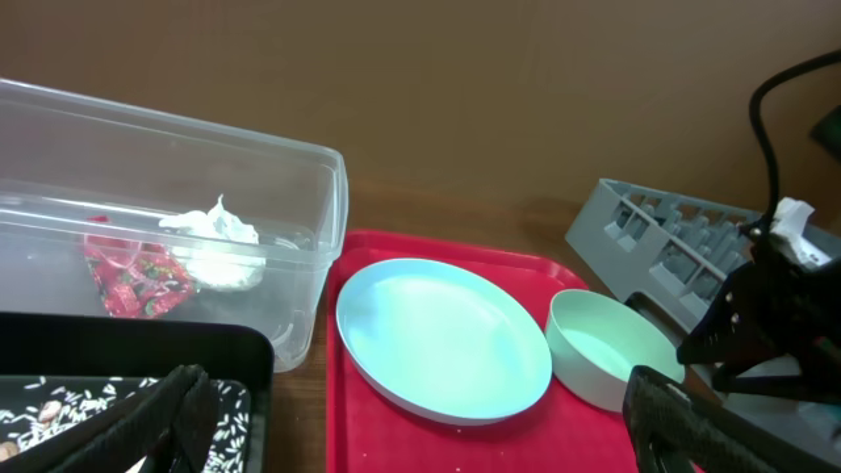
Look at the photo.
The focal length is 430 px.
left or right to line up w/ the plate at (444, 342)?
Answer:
right
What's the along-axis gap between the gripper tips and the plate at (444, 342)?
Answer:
8.7 inches
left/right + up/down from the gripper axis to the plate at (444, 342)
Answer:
right: 0.8 inches and down: 6.7 inches
